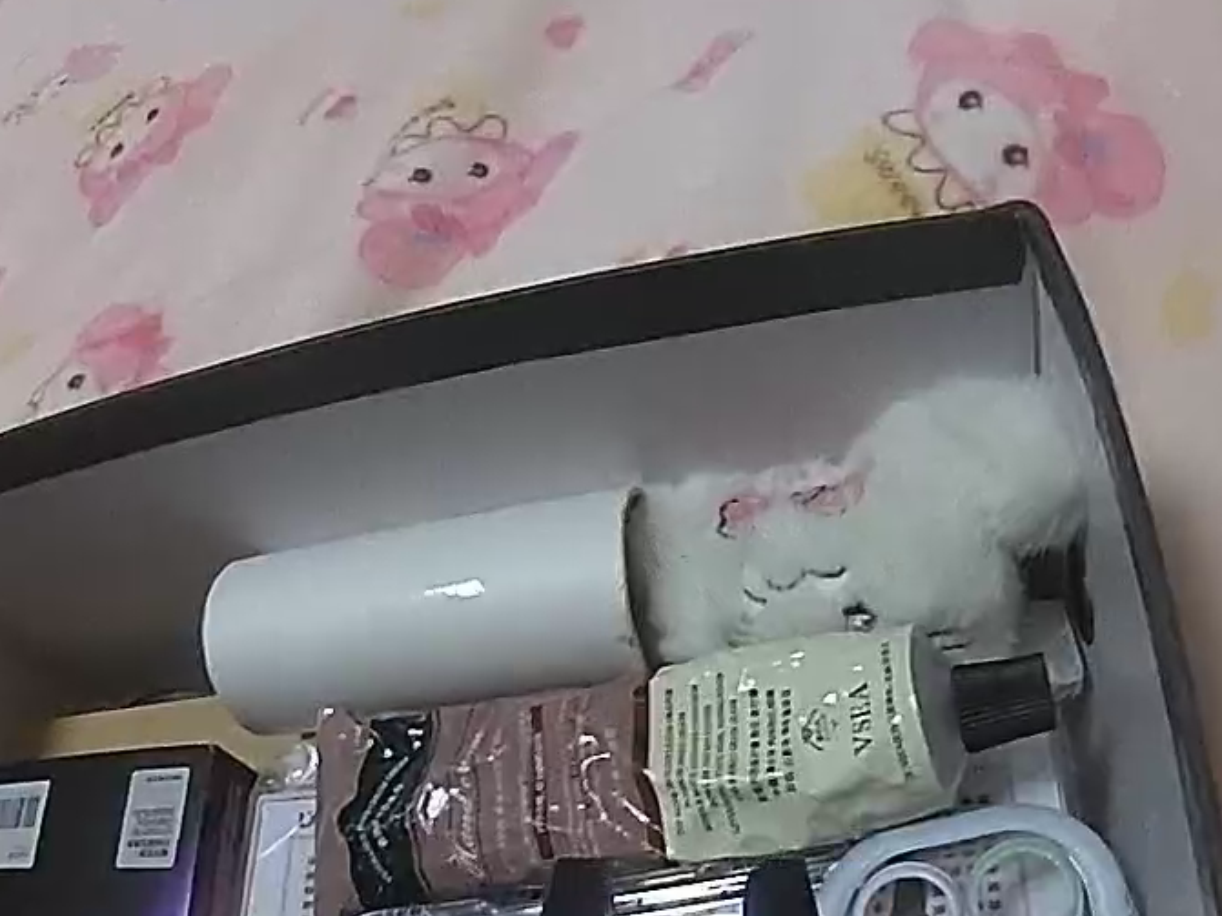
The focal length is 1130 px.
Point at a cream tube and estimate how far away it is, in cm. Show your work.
Location: (800, 749)
Edges: (649, 777), (1047, 683)
Size in the image = sqrt((1047 - 649)^2 + (777 - 683)^2) = 409 px
Physical size: about 6.7 cm
Depth = focal length * physical size / size in the image = 1130 * 6.7 / 409 = 18.5 cm
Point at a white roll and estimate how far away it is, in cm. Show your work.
Location: (417, 612)
Edges: (412, 526), (438, 706)
Size in the image = sqrt((438 - 412)^2 + (706 - 526)^2) = 182 px
Physical size: about 3.8 cm
Depth = focal length * physical size / size in the image = 1130 * 3.8 / 182 = 23.6 cm
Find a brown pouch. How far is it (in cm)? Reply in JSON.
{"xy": [490, 794], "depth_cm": 19.9}
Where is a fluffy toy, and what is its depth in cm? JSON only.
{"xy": [927, 503], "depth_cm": 19.7}
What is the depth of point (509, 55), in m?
0.389
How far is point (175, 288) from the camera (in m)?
0.373
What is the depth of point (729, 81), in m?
0.334
